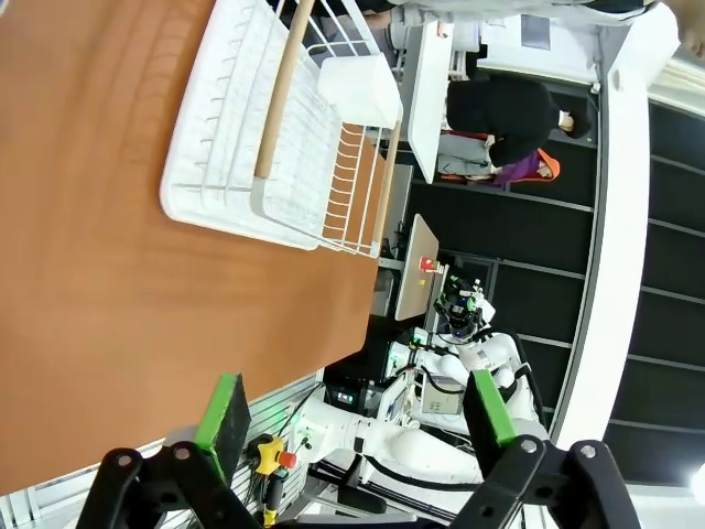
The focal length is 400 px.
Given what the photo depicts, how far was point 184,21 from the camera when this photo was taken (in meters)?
0.350

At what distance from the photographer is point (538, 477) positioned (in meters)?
0.113

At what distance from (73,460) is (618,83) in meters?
5.780

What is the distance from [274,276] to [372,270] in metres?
0.594

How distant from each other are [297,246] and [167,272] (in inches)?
12.27

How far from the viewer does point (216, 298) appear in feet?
1.705

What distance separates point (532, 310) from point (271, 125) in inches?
198.60

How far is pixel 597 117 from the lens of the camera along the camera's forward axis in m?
4.381

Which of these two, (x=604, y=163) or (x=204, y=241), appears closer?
(x=204, y=241)

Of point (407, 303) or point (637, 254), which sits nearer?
point (407, 303)

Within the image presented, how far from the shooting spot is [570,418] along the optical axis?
428.2 centimetres

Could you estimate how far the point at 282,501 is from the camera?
3.530ft

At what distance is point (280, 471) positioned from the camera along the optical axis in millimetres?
915

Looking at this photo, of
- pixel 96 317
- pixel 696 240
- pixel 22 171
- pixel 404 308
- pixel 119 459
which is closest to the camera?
pixel 119 459

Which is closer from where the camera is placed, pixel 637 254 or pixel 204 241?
pixel 204 241

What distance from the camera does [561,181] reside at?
15.071ft

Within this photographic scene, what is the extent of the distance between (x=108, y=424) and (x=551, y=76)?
5.426m

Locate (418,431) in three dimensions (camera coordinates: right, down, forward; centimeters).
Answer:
(18.0, 44.1, 103.1)

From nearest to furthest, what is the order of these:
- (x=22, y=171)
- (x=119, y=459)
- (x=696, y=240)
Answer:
(x=119, y=459)
(x=22, y=171)
(x=696, y=240)

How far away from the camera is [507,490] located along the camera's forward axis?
3.96 inches

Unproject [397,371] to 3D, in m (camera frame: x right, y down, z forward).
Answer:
(0.255, 0.578, 2.231)

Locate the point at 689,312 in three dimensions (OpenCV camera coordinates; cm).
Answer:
(425.4, 52.5, 374.8)

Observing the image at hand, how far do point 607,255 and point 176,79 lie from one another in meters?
5.016
